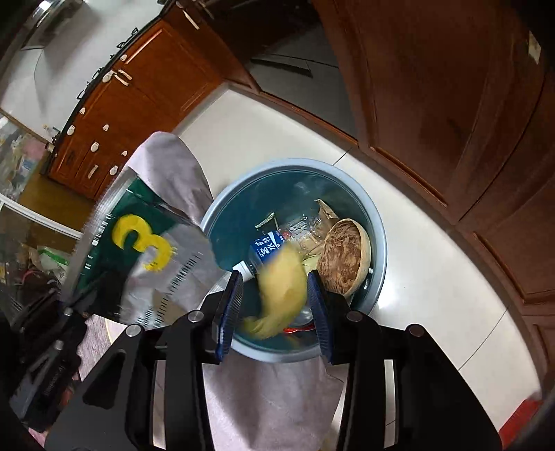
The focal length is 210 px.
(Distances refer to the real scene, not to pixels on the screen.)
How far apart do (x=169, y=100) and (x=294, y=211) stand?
1.282 m

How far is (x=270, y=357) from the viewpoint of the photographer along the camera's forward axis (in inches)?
7.27

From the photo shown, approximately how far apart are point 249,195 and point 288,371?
0.827ft

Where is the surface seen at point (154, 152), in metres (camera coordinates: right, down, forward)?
(-0.258, -0.152, 0.385)

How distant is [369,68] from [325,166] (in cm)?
25.8

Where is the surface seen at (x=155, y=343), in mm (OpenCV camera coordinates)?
(-46, 47, 64)

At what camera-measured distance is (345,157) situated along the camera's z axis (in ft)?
2.345

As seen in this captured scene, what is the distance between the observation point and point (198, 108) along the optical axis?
4.081ft

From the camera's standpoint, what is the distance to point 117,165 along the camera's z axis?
1.128 m

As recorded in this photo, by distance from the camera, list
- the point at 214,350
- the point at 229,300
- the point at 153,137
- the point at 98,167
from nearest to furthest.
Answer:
the point at 214,350 < the point at 229,300 < the point at 153,137 < the point at 98,167

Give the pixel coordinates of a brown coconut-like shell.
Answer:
(342, 257)

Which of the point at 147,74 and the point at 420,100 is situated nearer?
the point at 420,100

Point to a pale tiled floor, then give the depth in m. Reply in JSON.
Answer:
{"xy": [434, 278], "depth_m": 0.468}

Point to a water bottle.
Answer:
[265, 250]

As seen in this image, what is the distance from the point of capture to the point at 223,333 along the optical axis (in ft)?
0.234

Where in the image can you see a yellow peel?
(281, 288)

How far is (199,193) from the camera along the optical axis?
0.424 meters

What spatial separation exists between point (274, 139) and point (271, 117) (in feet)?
0.537

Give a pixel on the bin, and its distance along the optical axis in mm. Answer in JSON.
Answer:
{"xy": [378, 243], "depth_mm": 181}

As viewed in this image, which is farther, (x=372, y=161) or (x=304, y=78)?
(x=372, y=161)

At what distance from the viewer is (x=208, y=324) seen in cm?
7.4

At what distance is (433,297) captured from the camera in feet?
1.482
